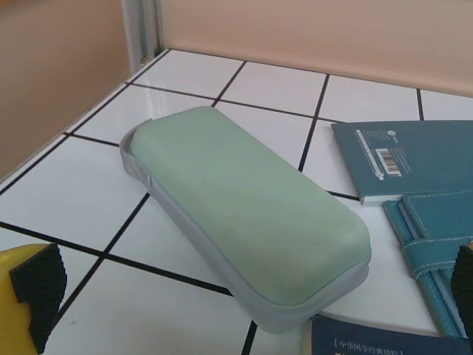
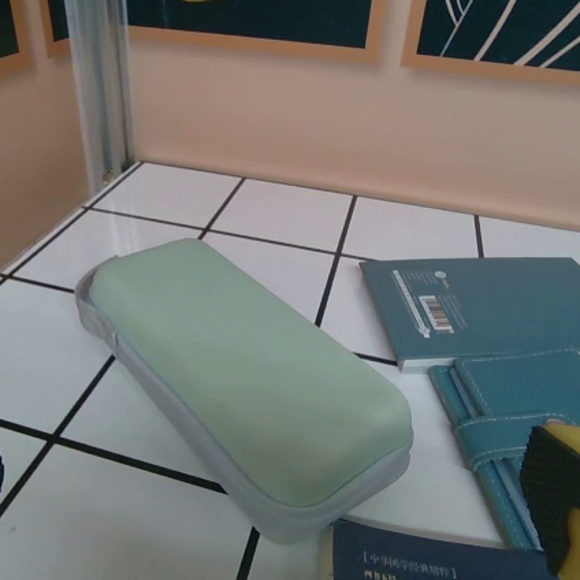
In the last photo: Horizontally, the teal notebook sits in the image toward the right.
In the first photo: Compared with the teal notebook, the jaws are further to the left in the image.
